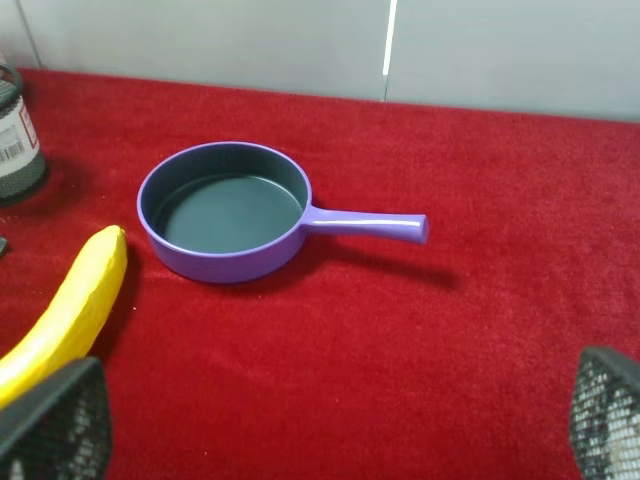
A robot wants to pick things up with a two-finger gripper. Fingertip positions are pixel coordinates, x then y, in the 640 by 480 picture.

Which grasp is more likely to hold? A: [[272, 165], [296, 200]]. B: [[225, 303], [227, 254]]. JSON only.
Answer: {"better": "B", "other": "finger_hits_object"}

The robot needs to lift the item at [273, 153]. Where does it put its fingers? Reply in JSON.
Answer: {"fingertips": [[273, 211], [330, 203]]}

